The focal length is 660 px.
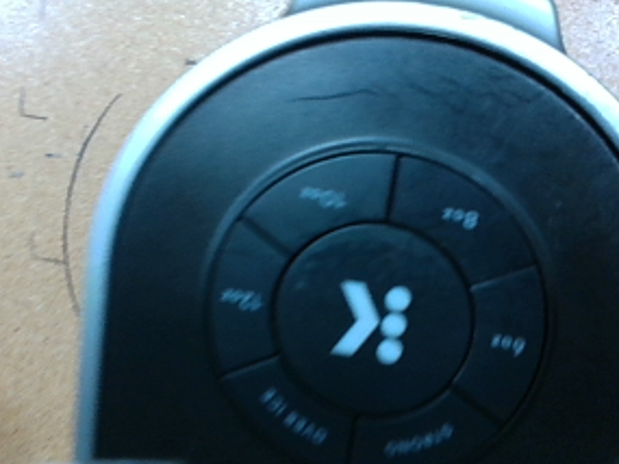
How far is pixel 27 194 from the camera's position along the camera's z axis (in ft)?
1.555

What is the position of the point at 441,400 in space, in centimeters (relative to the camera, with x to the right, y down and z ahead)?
(2.6, 3.3, 13.0)

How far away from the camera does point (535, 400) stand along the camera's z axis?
12.8cm

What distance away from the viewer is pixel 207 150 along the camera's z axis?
13.1 cm

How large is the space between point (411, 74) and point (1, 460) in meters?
0.515

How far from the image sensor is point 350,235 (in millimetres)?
128

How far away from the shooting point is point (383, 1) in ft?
0.402

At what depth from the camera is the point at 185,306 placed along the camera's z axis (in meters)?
0.137

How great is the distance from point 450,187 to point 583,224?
0.082ft

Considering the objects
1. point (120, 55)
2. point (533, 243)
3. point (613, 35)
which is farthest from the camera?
point (120, 55)

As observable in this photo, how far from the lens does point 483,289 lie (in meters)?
0.126

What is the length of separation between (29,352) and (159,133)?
420 mm

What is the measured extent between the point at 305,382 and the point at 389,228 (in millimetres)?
36

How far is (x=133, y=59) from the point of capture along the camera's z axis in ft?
1.459

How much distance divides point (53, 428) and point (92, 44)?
0.927ft

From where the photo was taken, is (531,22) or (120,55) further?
(120,55)

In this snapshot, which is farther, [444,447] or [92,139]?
[92,139]

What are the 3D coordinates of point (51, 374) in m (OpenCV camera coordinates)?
(-0.191, 0.105, 0.498)

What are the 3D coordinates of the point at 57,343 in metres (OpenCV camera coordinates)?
(-0.184, 0.082, 0.492)

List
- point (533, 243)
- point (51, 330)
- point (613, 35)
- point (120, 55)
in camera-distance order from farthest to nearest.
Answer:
point (51, 330), point (120, 55), point (613, 35), point (533, 243)

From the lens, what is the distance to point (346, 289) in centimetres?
13.0

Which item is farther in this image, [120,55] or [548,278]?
[120,55]
